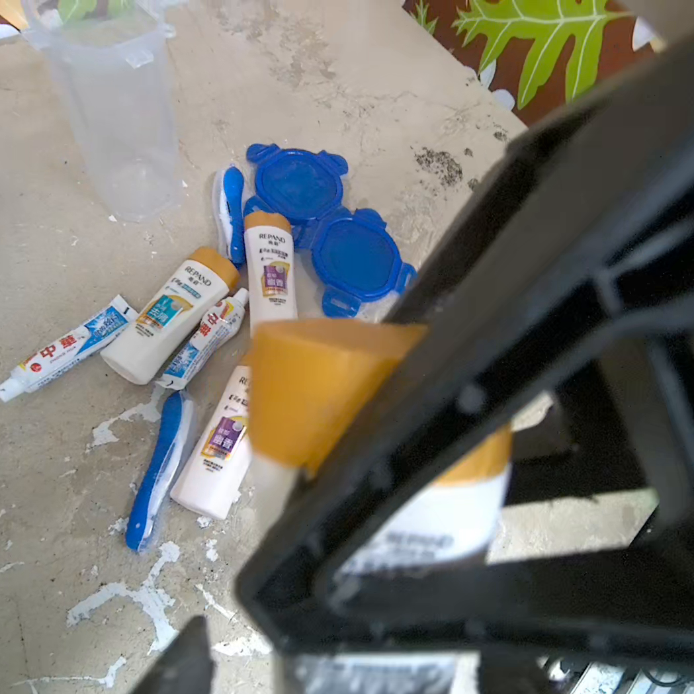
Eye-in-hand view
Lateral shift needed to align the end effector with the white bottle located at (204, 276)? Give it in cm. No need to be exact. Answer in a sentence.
The arm's lateral step to align the jaws with the white bottle located at (204, 276) is 11 cm left.

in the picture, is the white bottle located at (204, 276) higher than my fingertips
Yes.

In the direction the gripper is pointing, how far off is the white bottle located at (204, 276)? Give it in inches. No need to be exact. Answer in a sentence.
In the pointing direction, the distance still to close between the jaws and the white bottle located at (204, 276) is 11 in.

